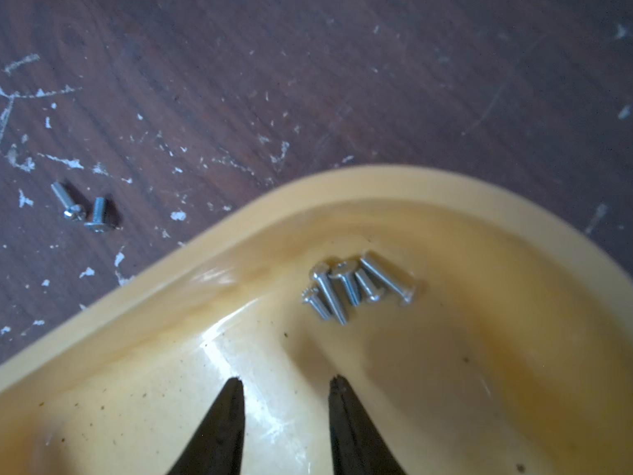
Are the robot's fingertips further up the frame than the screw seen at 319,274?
no
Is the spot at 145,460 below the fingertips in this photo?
yes
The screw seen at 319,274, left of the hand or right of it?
right
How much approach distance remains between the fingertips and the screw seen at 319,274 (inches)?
1.3 inches
